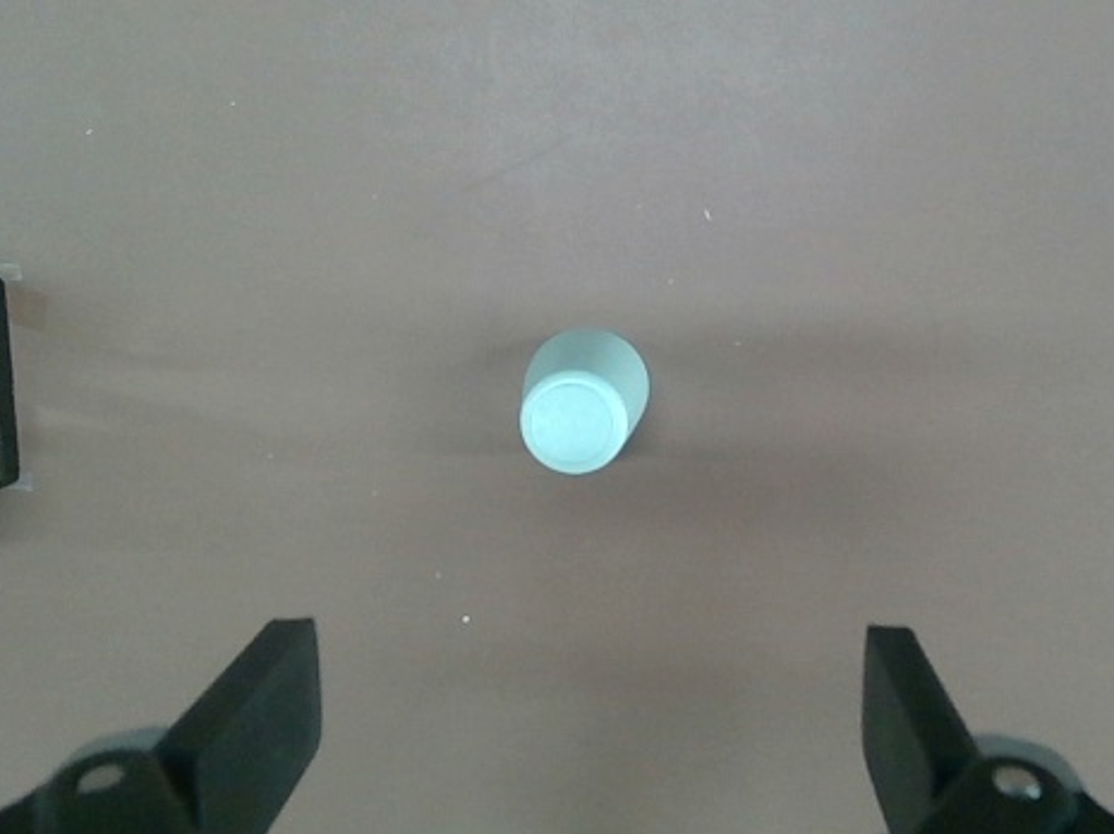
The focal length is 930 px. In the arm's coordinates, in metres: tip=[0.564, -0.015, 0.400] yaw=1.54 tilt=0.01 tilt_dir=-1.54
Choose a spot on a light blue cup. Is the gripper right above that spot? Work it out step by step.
Light blue cup: pixel (585, 384)
Where the gripper would land: (645, 331)
Gap right in the image ~ -0.030 m
Gap up in the image ~ -0.016 m
Image right, in the arm's axes = (cos(yaw), sin(yaw)) = (cos(1.54), sin(1.54)) = (0.031, 1.000)
Image up, in the arm's axes = (-sin(yaw), cos(yaw)) = (-1.000, 0.031)
Move = gap right * image right + gap up * image up = -0.030 * (0.031, 1.000) + (-0.016) * (-1.000, 0.031) = (0.015, -0.030) m
Target = tip + move = (0.564, -0.015) + (0.015, -0.030) = (0.579, -0.045) m
Length of the move = sqrt(0.015**2 + (-0.030)**2) = 0.034 m
Lined up (within 0.02 m)? 0.034 >= 0.02, so no
